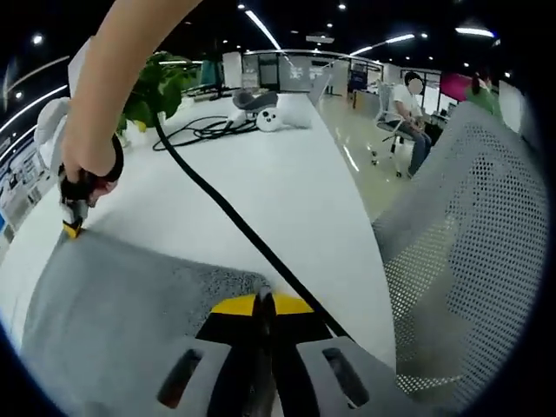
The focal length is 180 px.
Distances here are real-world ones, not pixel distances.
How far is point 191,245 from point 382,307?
0.579ft

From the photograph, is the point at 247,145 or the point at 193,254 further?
the point at 247,145

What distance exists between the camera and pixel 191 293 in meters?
0.12

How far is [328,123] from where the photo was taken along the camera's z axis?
129.62 inches

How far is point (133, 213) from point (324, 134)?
417 mm

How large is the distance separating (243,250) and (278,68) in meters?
6.53

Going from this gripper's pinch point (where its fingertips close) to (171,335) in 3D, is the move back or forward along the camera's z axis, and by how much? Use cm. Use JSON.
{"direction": "back", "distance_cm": 2.9}

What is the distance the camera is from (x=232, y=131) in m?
0.41

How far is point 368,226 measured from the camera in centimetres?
17.6

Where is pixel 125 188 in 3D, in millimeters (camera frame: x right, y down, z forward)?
(-267, -42, 258)

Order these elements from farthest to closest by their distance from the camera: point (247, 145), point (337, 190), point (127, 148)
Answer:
point (127, 148), point (247, 145), point (337, 190)

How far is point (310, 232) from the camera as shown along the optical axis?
17.4 cm

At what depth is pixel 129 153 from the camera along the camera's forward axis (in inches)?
16.48

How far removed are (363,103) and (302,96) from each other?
4330 mm

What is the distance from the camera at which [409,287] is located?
0.11 metres

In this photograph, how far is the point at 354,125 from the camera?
10.746ft

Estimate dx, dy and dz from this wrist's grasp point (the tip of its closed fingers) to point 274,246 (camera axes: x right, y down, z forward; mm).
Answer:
(5, -19, 38)

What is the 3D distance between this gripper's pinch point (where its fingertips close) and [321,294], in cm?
4.2

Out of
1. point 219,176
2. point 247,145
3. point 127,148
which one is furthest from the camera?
point 127,148

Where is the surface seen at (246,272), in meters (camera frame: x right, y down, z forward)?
(-0.020, 0.049, 0.141)

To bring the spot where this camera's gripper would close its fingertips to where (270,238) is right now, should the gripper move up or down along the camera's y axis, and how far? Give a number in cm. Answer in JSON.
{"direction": "up", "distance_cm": 2.5}

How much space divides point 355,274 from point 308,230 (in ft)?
0.21

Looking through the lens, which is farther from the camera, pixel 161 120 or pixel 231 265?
pixel 161 120

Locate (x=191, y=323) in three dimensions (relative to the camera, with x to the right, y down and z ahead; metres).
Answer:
(-0.057, 0.081, 0.105)

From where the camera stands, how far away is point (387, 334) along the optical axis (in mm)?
92

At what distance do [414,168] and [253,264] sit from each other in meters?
2.43
